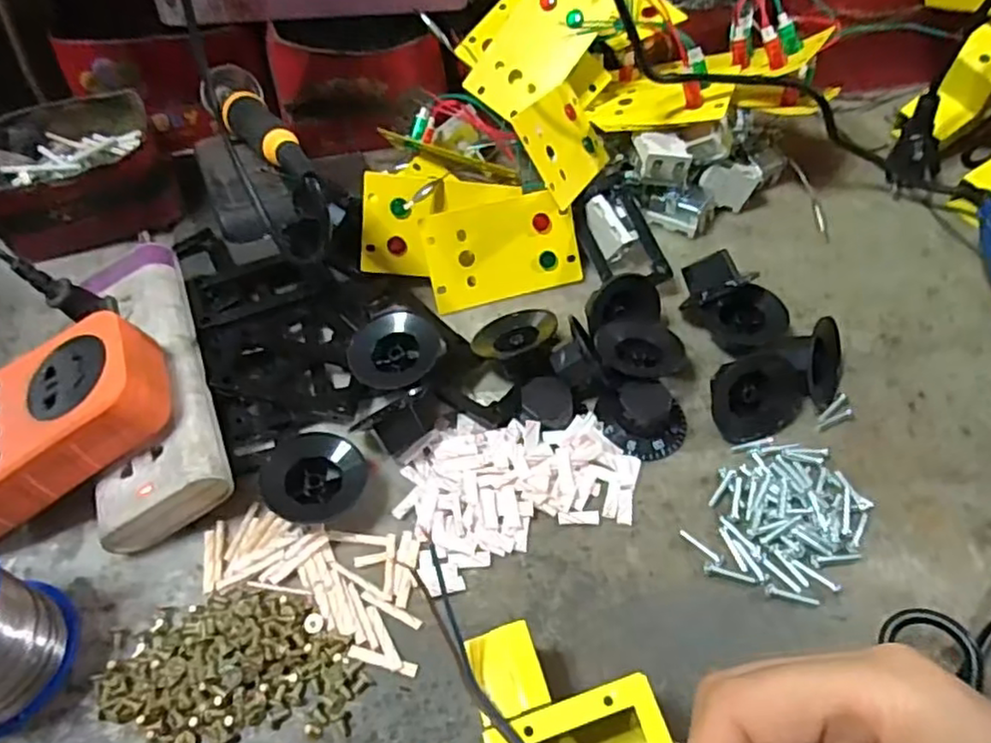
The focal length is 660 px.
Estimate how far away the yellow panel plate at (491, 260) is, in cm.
40.6
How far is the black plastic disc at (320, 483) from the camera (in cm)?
31.7
